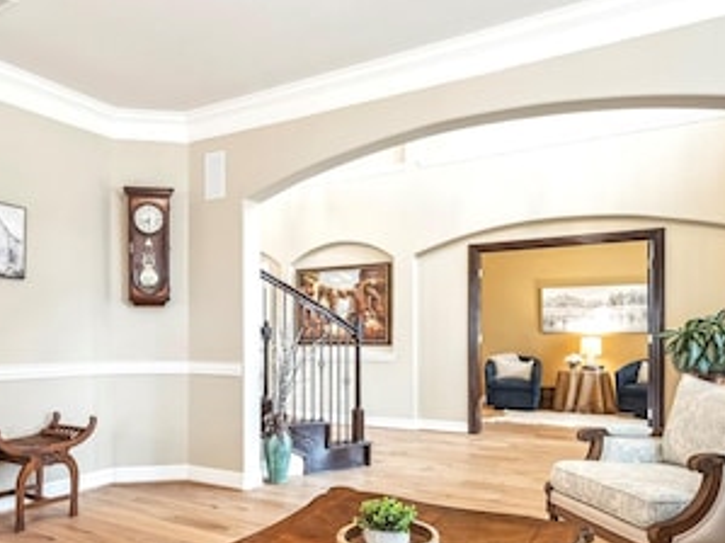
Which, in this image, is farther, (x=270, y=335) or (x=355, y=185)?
(x=355, y=185)

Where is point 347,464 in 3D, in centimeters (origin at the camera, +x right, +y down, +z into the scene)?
(-15, 163, 517)

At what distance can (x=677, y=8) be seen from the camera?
3.37 meters

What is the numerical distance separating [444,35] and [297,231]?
16.0ft

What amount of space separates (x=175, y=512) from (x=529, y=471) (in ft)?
9.72

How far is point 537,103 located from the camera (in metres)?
3.59

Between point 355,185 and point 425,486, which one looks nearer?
point 425,486

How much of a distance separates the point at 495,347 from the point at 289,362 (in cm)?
625

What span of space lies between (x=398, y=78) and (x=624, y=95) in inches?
45.6

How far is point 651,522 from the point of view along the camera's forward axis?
2.61 meters

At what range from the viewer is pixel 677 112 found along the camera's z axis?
6838mm

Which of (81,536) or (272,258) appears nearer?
(81,536)

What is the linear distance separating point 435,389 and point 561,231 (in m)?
2.13

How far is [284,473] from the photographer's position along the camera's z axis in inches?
174

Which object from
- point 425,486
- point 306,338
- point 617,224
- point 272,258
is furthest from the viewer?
point 272,258

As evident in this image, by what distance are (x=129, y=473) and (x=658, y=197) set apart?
5605mm

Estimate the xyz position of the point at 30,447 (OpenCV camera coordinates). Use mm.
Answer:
(-1857, 981, 3110)

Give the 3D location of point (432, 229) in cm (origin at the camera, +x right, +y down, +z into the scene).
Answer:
(70, -44, 755)

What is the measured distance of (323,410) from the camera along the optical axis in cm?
691

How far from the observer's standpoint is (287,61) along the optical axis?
382 centimetres

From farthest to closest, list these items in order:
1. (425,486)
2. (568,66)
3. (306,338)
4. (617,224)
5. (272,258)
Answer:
(272,258) → (617,224) → (306,338) → (425,486) → (568,66)

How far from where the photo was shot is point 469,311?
24.1 ft

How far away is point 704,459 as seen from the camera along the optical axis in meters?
2.64
